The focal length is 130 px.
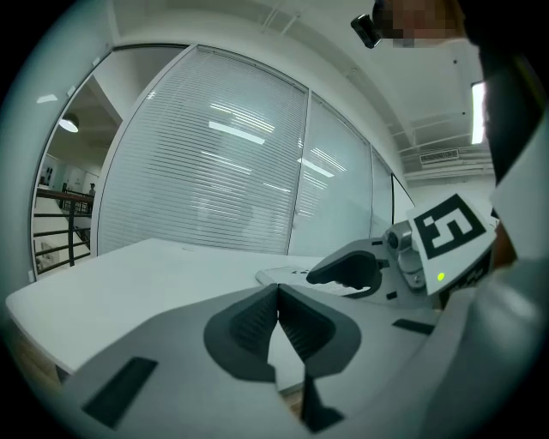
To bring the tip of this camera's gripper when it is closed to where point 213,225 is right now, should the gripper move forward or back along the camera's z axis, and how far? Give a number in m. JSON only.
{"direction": "forward", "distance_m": 0.473}

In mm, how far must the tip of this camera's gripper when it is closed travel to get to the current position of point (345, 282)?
121

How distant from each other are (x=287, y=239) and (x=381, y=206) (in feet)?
4.923

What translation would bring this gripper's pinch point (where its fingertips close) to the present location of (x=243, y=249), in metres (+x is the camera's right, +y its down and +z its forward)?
(-0.175, 0.107, 0.547)

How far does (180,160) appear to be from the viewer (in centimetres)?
49.3

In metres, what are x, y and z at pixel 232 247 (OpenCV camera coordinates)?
(-0.218, 0.141, 0.629)

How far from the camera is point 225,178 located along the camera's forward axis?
1.971ft

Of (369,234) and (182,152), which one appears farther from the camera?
(369,234)

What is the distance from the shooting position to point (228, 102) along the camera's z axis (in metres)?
0.569

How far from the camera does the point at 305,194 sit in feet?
2.712

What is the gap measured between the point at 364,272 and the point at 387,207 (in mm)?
2059

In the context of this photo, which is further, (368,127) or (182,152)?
(368,127)

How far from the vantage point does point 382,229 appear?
146.1 cm

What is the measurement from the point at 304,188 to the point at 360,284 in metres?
0.730

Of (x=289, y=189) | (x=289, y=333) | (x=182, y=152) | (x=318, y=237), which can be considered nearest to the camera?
(x=289, y=333)

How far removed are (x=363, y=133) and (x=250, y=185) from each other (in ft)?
4.967

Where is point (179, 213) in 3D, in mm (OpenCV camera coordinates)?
(-430, -25, 507)

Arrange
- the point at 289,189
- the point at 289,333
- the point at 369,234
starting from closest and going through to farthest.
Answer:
the point at 289,333 < the point at 289,189 < the point at 369,234

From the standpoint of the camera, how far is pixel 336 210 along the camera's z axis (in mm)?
978

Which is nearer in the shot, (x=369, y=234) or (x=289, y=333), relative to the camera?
(x=289, y=333)

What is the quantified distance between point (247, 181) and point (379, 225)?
1.704m

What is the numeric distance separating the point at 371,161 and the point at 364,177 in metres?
0.328

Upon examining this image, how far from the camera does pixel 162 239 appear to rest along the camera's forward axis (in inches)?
18.45

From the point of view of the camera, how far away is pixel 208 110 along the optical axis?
20.60 inches

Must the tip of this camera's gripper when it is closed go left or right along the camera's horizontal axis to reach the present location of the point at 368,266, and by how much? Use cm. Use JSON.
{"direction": "right", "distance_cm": 11.3}

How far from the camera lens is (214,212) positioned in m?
0.583

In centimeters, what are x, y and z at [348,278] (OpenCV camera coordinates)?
(10.8, 8.6, 16.6)
